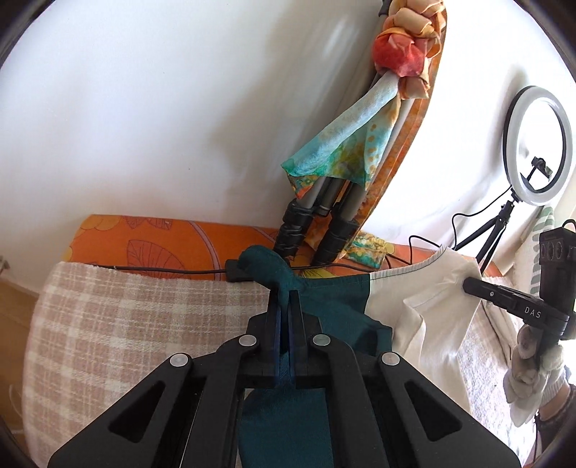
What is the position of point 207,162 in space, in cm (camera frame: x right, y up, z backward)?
(-7.3, 7.3, -19.6)

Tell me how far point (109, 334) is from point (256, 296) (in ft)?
0.441

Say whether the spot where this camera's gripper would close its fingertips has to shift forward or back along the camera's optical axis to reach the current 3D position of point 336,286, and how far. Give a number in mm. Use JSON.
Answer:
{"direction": "forward", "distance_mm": 49}

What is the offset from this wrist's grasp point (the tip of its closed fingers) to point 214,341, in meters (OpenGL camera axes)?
(-0.052, -0.044, -0.021)

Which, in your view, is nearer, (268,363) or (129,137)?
(268,363)

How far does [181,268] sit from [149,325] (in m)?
0.066

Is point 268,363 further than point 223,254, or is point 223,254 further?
point 223,254

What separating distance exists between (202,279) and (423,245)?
367mm

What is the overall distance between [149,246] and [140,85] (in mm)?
158

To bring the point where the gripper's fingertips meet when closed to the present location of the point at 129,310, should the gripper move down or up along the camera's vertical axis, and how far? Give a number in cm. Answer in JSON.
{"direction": "down", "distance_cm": 2.4}

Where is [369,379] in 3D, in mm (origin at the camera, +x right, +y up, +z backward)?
(31, -51, -64)

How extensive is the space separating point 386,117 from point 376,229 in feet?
0.643

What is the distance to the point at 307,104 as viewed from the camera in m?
0.171

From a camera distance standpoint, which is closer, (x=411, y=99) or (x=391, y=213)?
(x=411, y=99)

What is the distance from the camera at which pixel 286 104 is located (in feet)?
0.551

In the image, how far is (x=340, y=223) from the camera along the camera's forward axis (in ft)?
0.664

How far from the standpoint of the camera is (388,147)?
0.152 metres

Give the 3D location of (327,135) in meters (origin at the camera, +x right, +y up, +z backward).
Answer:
(0.028, 0.065, -0.128)

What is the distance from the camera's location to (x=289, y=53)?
134 mm

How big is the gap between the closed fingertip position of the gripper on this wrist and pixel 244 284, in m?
0.076

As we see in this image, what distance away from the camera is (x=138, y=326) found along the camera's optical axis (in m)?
0.138

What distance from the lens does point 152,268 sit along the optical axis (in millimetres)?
176

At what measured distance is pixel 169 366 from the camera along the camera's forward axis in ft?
0.206

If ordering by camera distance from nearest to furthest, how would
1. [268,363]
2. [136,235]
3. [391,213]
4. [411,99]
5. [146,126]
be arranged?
[268,363], [411,99], [146,126], [136,235], [391,213]

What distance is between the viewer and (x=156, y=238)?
20.9cm

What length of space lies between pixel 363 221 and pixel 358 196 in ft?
0.140

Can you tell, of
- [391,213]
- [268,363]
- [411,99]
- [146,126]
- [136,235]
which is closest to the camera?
[268,363]
